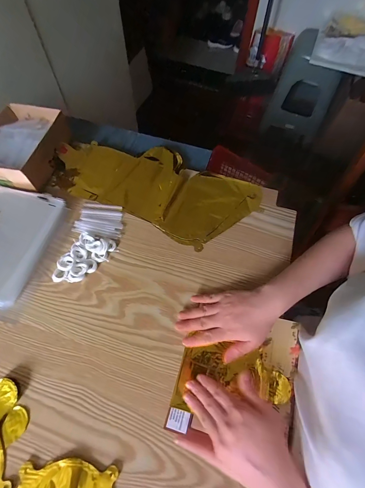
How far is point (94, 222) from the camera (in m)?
0.49
